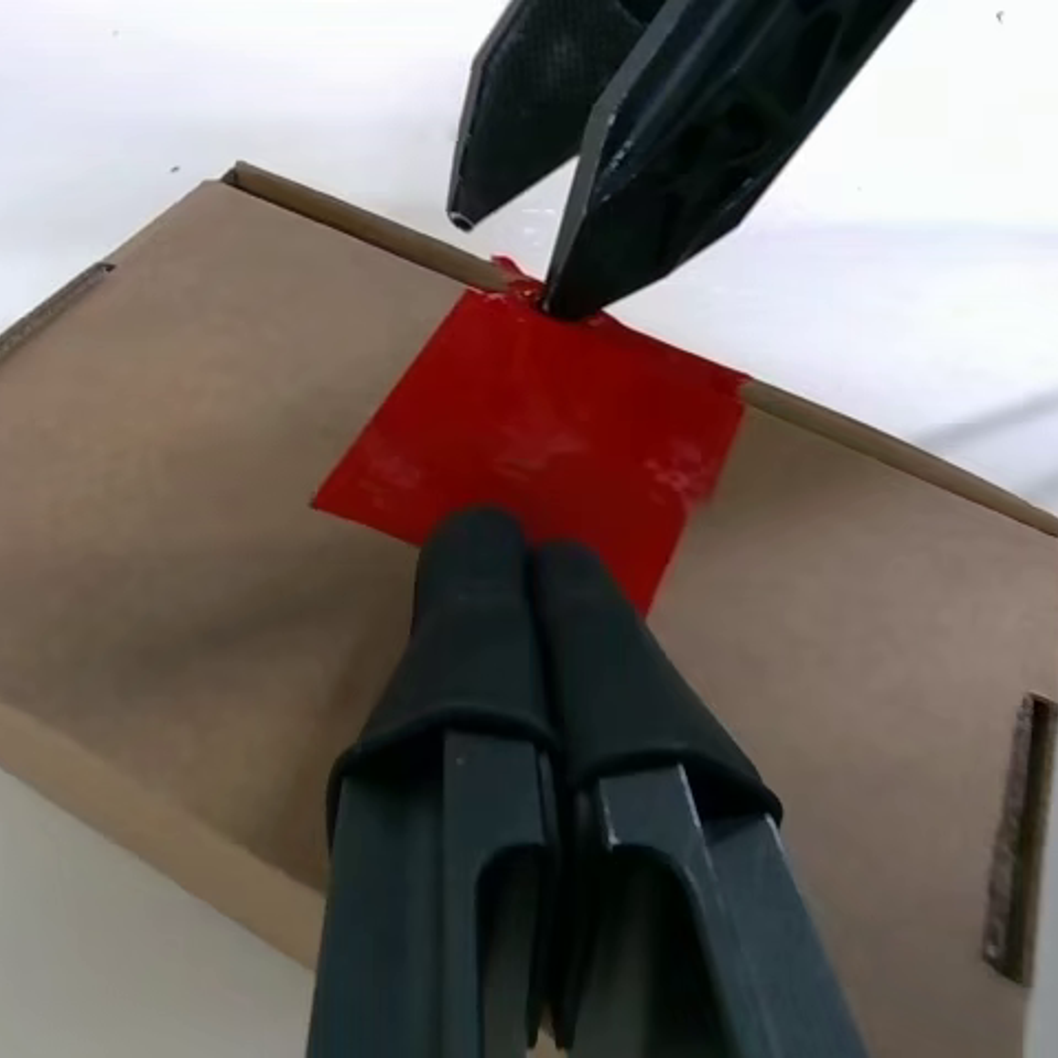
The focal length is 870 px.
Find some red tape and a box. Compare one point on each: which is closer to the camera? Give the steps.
Red tape: pixel (583, 428), depth ≈ 12.9 cm
Box: pixel (78, 552), depth ≈ 10.7 cm
Compare the depths: 10.7 < 12.9
Answer: box
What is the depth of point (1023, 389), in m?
0.222
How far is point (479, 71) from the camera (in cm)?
15.6
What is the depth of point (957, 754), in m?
0.104
